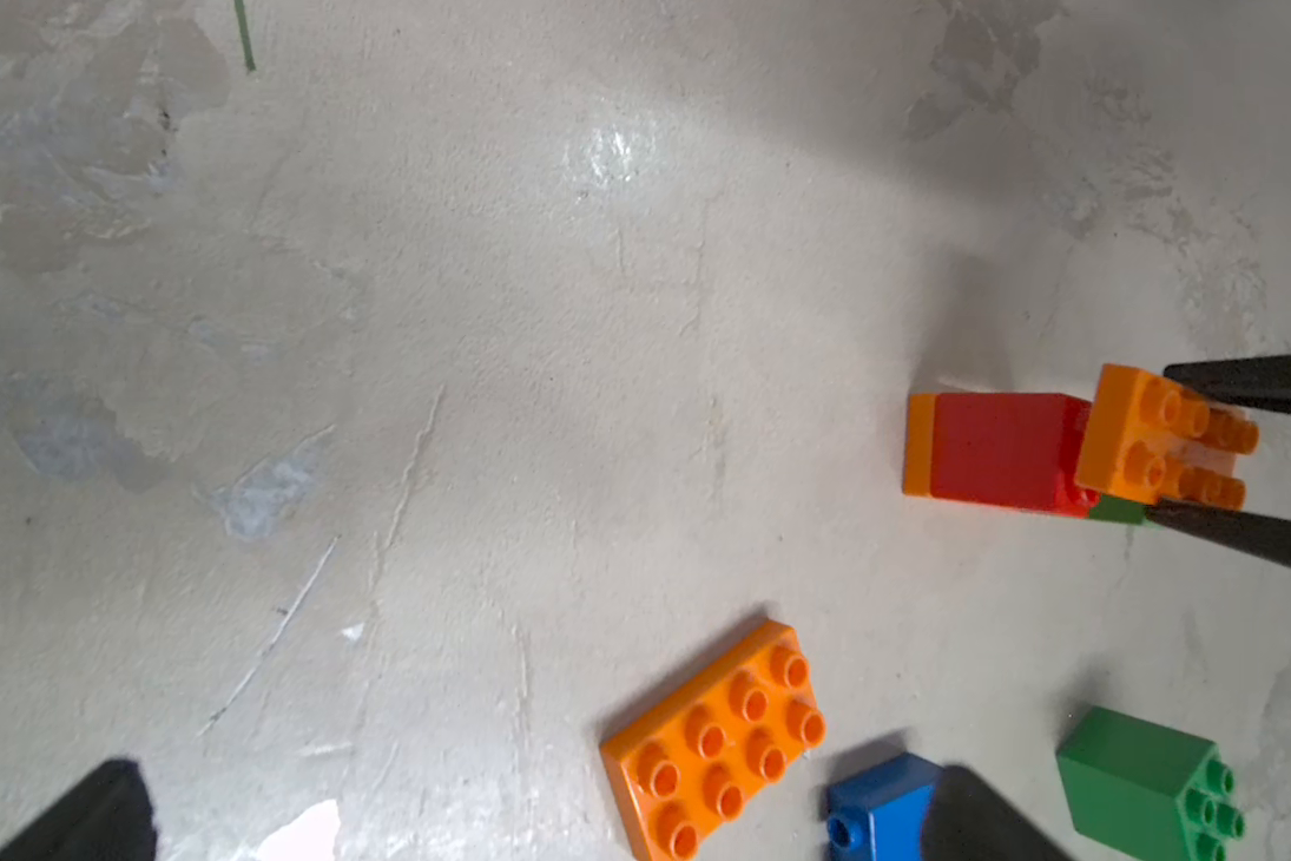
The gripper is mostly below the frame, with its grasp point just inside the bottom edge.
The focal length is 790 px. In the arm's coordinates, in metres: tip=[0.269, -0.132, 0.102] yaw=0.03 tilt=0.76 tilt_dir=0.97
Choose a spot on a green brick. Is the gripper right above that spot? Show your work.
Green brick: at (1115, 508)
Going straight down, the gripper lands at: (347, 655)
Offset right in the picture: about 0.208 m
Offset up in the picture: about 0.025 m
Picture right, in the arm's axes = (cos(yaw), sin(yaw)) = (cos(0.03), sin(0.03)) = (1.000, 0.030)
Picture up, in the arm's axes = (-sin(yaw), cos(yaw)) = (-0.030, 1.000)
Move = offset right * picture right + offset up * picture up = 0.208 * (1.000, 0.030) + 0.025 * (-0.030, 1.000) = (0.207, 0.031) m
Target = tip + move = (0.269, -0.132) + (0.207, 0.031) = (0.476, -0.101) m
Length of the move = sqrt(0.207^2 + 0.031^2) = 0.209 m
Lined up (within 0.02 m)? 0.209 >= 0.02, so no
